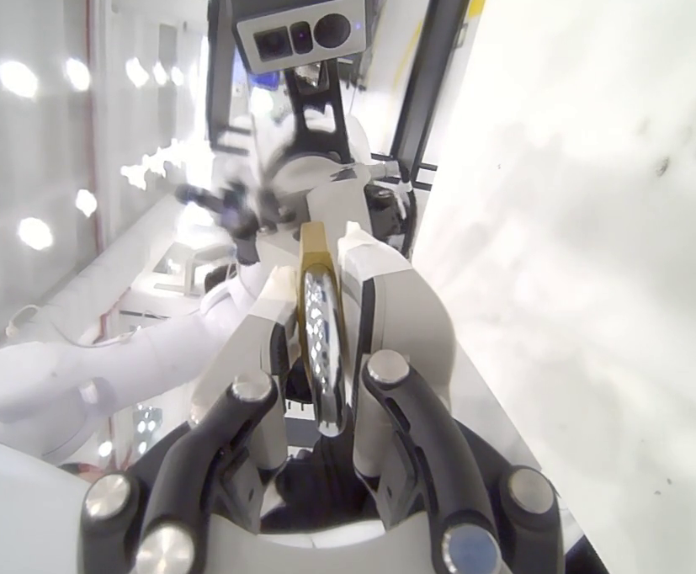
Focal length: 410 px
Seen from the camera, the brass padlock near (313, 260) lies at a depth of 120 millimetres.
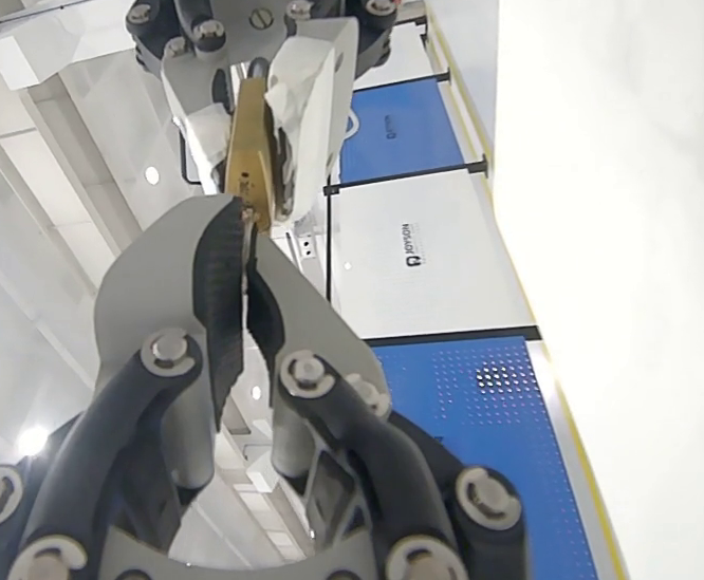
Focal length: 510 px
Seen from the camera, the key near (249, 223) lies at a depth of 126 millimetres.
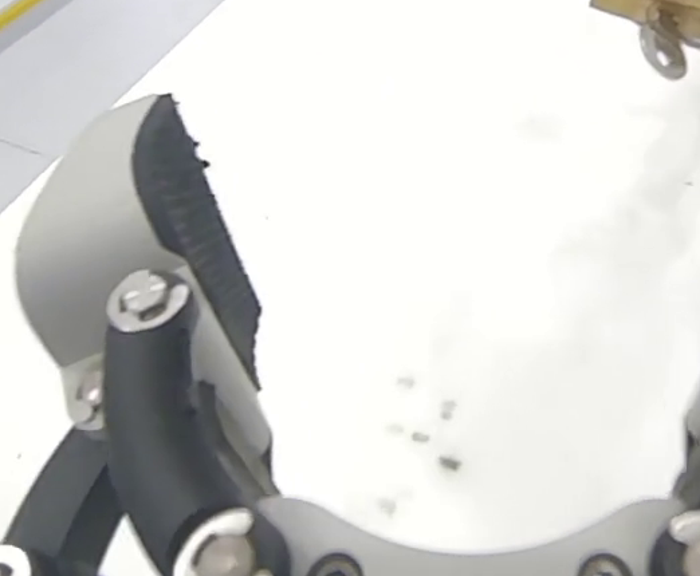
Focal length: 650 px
Seen from the camera, the point at (551, 174) lies at a depth of 383 millimetres.
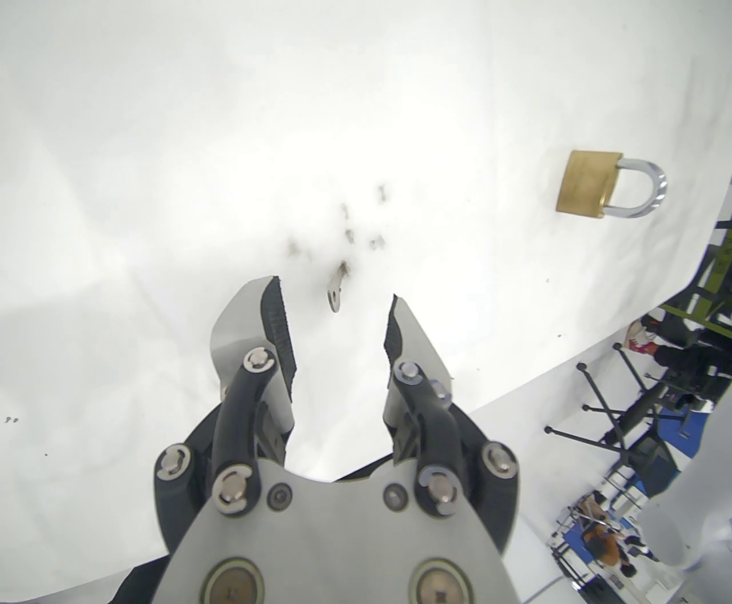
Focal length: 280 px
Seen from the camera, the point at (279, 116) lies at a depth of 115 millimetres.
